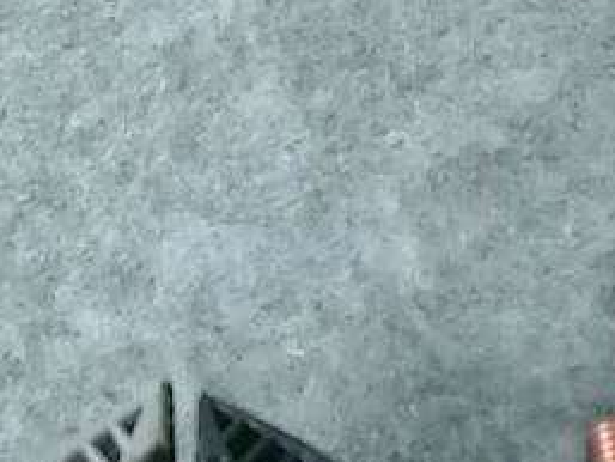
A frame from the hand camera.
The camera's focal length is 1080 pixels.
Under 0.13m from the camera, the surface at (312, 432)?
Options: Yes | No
No
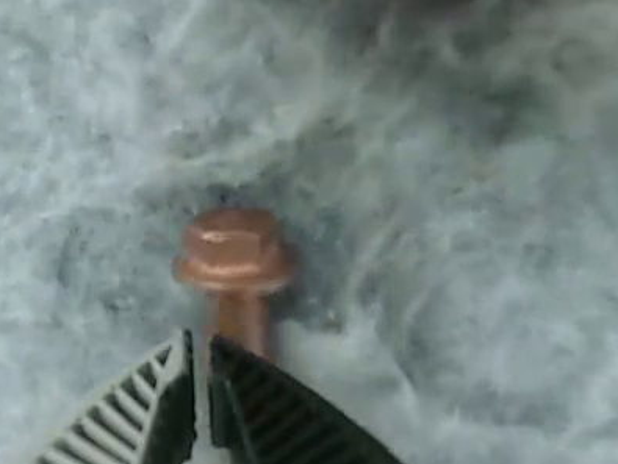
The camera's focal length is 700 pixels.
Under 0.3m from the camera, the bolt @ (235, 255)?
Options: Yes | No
Yes
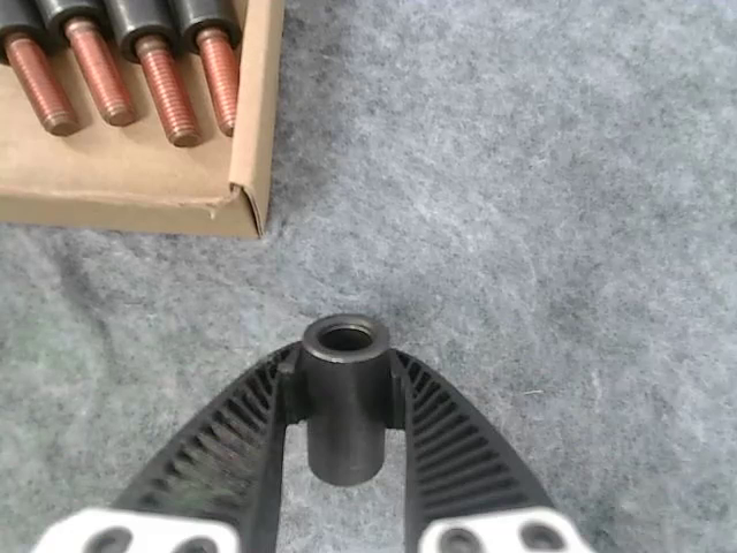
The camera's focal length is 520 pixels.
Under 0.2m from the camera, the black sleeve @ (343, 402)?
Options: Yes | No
Yes
